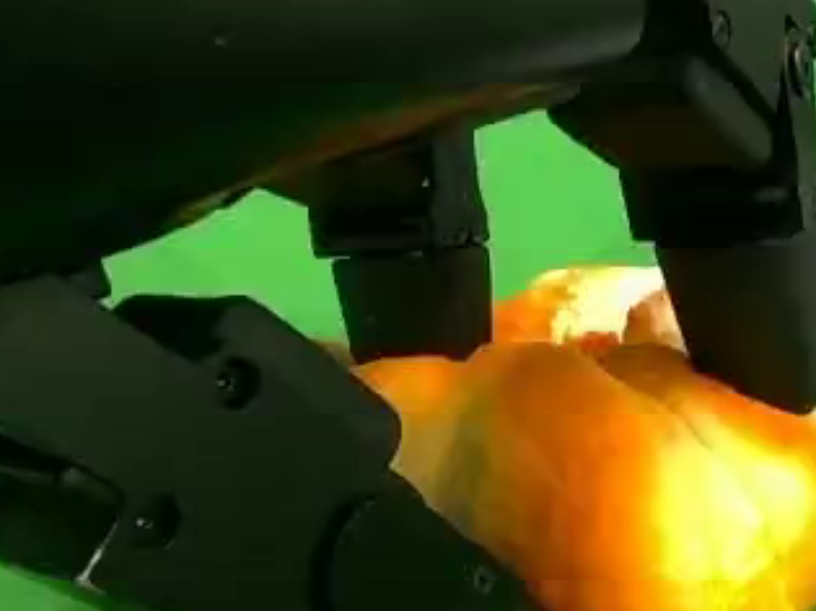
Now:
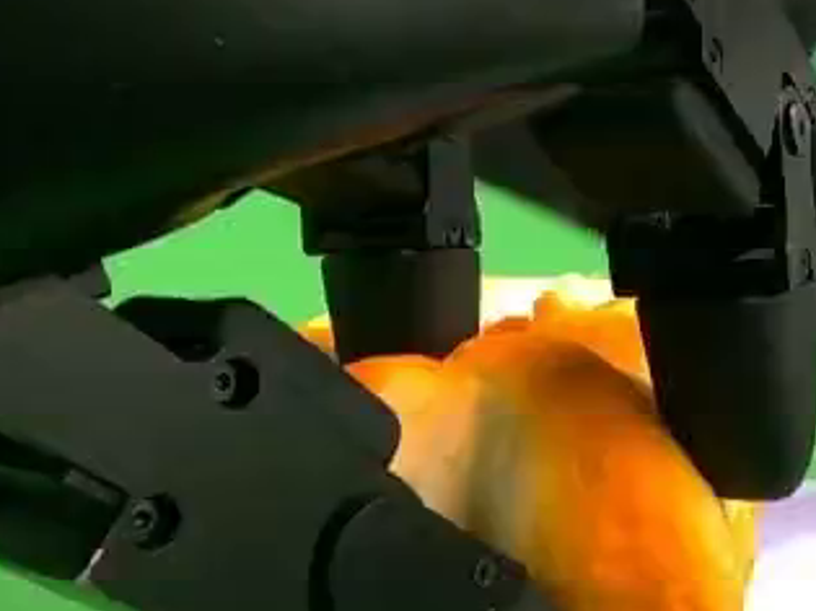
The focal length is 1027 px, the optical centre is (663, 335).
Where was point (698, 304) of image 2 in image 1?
moved
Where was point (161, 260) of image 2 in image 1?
hidden
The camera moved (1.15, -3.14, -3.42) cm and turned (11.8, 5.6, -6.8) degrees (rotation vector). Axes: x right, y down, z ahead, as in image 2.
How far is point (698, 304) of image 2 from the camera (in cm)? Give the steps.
In image 1: it moved, so can't triangulate
Estimated depth ≈ 13.4 cm
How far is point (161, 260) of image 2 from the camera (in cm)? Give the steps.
In image 1: hidden, so can't triangulate
Estimated depth ≈ 38.7 cm
